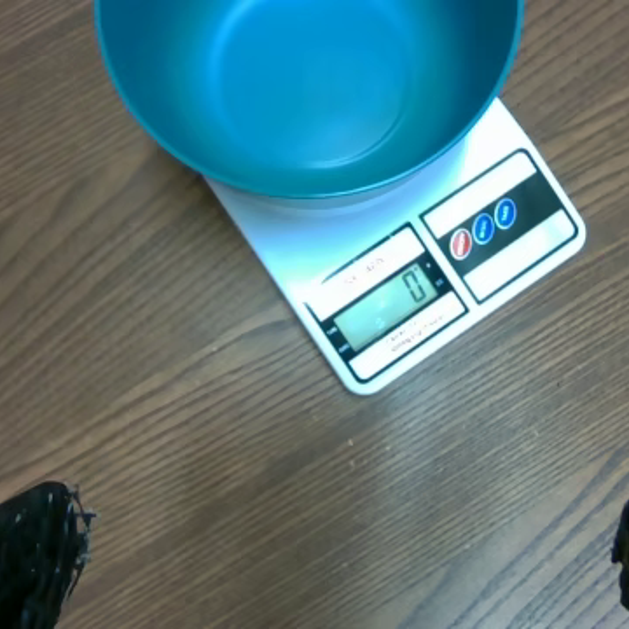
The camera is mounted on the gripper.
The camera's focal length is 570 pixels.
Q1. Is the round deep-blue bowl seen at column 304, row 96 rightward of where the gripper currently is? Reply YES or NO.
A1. NO

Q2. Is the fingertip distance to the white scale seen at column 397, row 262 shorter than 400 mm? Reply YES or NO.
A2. YES

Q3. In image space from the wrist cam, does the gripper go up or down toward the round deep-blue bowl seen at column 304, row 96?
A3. Up

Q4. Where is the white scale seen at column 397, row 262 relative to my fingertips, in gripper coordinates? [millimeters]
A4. Right 22 mm, down 31 mm, forward 201 mm

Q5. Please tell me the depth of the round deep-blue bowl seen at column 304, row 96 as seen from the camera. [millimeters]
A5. 281 mm

